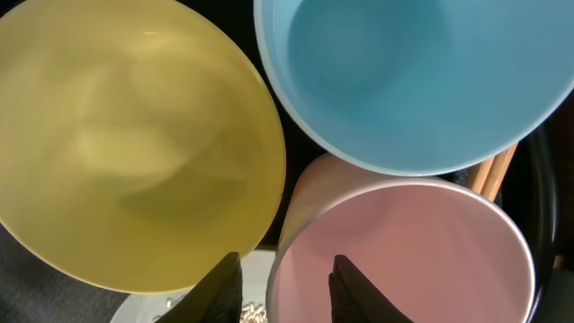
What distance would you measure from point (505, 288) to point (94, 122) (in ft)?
0.62

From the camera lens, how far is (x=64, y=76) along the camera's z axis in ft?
0.43

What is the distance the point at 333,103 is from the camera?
149 mm

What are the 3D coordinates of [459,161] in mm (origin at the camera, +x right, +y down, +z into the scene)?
(43, 0, 74)

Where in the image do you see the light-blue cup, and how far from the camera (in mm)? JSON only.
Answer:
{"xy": [405, 73], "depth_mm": 139}

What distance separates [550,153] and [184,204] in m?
0.19

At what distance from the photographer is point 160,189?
0.529ft

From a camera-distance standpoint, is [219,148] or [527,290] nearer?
[527,290]

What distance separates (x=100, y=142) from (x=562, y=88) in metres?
0.18

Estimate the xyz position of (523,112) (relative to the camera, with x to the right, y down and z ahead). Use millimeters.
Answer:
(61, -13, 75)

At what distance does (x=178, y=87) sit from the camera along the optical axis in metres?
0.15

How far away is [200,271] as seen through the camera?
0.13m

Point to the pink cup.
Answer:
(405, 261)

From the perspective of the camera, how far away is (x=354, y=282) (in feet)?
0.24

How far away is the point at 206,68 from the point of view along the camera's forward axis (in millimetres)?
146

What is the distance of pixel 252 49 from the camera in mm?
146

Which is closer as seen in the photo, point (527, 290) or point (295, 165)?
point (527, 290)

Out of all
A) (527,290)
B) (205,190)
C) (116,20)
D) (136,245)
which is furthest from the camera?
(205,190)

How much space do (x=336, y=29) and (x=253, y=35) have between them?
41 mm
